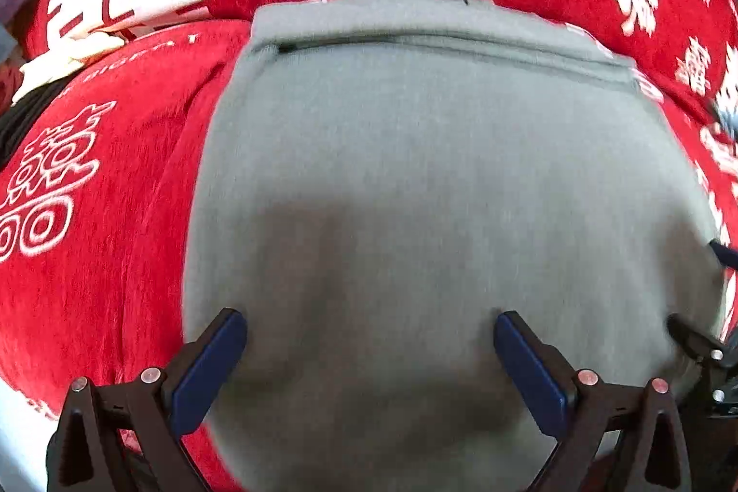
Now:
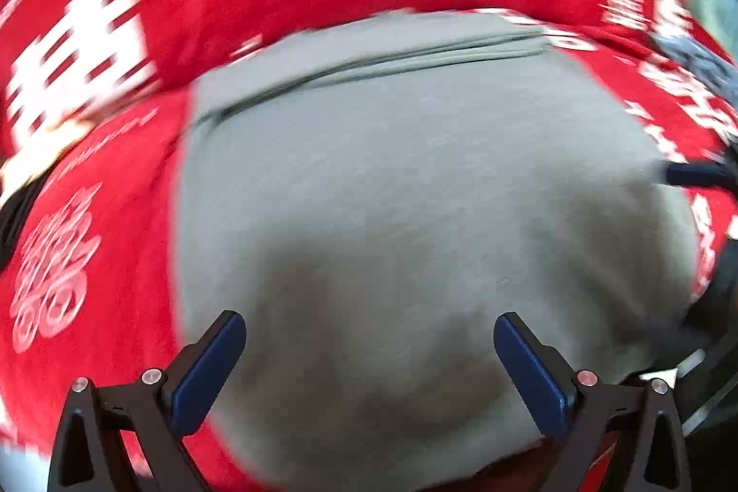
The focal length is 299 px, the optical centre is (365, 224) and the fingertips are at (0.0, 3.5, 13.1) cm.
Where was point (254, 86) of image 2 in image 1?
[329, 28]
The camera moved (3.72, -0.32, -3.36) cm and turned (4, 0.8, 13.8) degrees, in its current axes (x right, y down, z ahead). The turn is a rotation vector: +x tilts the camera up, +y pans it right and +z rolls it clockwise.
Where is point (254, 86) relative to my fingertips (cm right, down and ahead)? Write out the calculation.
Match in image 1: (329, 28)
Lens distortion: too large to triangulate
Depth ≈ 26.4 cm
Right of the camera ≈ -11.2 cm
Down from the camera ≈ -14.0 cm
From the fingertips = (right, down, depth) - fingertips = (-11.2, -14.0, 26.4) - (0.0, 3.5, 13.1) = (-11.2, -17.5, 13.3) cm
Would the fingertips close on that exact spot? no
